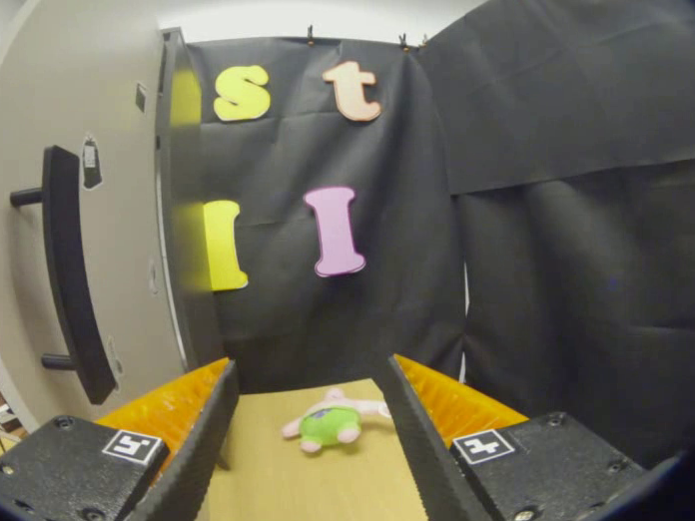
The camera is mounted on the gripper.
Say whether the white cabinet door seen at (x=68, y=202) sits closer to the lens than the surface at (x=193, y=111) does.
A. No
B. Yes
B

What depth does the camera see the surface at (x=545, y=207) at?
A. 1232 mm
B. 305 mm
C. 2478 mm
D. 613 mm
D

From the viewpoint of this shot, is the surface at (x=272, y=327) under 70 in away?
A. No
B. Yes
B

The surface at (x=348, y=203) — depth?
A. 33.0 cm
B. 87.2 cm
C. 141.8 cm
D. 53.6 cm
B

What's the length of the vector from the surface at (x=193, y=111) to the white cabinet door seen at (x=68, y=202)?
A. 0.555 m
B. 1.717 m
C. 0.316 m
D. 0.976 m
A

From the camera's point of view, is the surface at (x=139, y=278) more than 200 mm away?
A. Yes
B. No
A

